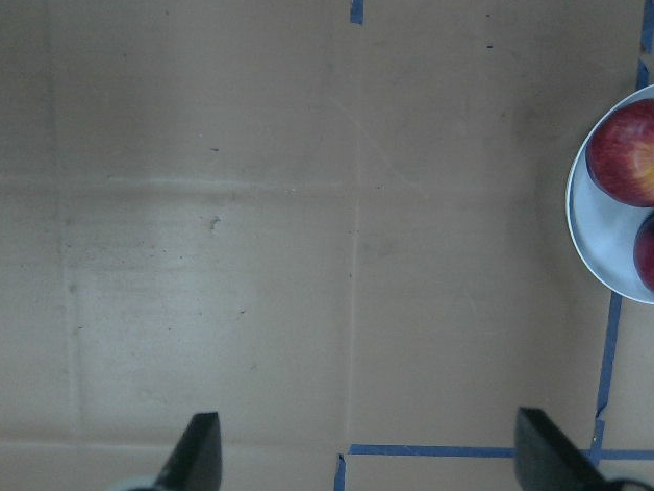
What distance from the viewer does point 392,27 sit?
0.386 meters

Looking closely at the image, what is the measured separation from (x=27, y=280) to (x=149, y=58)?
21.7 cm

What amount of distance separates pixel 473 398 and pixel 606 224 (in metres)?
0.189

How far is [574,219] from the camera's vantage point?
398mm

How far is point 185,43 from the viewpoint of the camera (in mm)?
389

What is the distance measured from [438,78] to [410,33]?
4.2 cm

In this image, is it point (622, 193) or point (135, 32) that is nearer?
point (622, 193)

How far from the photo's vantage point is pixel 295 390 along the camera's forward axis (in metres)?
0.435

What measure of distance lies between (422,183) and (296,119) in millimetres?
118

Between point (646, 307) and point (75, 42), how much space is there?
0.530 metres

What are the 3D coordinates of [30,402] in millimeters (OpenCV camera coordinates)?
(-268, 143, 435)

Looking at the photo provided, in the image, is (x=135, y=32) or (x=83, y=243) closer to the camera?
(x=135, y=32)

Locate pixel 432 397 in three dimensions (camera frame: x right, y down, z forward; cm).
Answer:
(9.6, 13.8, 43.6)

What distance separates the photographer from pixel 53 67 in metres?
0.392

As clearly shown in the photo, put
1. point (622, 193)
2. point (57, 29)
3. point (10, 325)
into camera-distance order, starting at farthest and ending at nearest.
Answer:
1. point (10, 325)
2. point (57, 29)
3. point (622, 193)

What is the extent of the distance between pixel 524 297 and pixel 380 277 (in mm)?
127

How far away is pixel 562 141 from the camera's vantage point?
399mm

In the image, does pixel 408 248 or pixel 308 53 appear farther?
pixel 408 248

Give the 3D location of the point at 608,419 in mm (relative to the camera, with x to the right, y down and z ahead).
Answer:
(258, 159, 439)

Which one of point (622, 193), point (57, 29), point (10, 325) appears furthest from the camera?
point (10, 325)

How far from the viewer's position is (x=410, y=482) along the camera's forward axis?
17.68 inches

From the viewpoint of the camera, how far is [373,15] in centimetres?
38.5

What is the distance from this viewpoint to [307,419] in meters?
0.439
